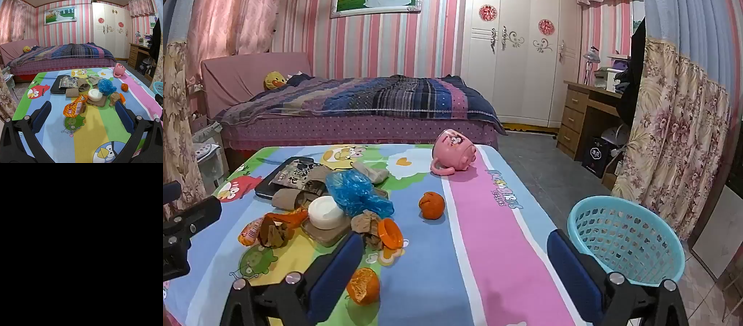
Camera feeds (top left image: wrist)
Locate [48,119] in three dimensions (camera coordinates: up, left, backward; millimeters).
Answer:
(-131, 112, -226)

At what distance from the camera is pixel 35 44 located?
7.666 feet

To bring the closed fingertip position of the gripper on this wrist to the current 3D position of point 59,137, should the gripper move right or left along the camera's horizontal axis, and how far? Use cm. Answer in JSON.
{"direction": "left", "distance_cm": 6.6}

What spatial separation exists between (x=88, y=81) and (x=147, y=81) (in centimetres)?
167.1

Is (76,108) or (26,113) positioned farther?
(26,113)

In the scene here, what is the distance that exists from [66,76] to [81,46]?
145.5 centimetres

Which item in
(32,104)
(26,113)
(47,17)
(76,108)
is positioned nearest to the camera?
(76,108)

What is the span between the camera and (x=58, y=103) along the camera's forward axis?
294 mm

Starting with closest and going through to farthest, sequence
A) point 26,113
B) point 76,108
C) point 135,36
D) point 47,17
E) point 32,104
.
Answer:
point 76,108 < point 26,113 < point 32,104 < point 135,36 < point 47,17

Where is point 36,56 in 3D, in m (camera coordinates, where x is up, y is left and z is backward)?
(0.413, 0.770, -1.114)

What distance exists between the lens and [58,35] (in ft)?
8.373

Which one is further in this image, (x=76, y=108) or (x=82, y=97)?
(x=82, y=97)

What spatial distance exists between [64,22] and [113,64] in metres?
2.558

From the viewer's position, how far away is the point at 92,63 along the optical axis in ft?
3.846

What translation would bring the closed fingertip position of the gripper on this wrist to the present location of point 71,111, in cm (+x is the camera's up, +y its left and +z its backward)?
(-5.6, 3.0, -8.4)

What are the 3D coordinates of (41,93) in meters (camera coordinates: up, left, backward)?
(-0.061, 0.199, -0.342)

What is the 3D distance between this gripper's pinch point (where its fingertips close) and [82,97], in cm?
17.6

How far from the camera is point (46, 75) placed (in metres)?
0.490

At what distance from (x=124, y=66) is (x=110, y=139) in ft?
7.451

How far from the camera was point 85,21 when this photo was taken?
232.5cm

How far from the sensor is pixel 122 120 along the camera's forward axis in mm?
81

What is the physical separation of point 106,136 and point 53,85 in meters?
0.322

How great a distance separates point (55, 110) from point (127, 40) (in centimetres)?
306.8

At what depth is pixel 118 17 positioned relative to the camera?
176.0 cm

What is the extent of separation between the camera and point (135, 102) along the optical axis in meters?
0.270

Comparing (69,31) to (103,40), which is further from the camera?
(69,31)

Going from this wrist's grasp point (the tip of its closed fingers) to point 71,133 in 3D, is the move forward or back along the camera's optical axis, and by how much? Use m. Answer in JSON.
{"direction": "forward", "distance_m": 0.057}
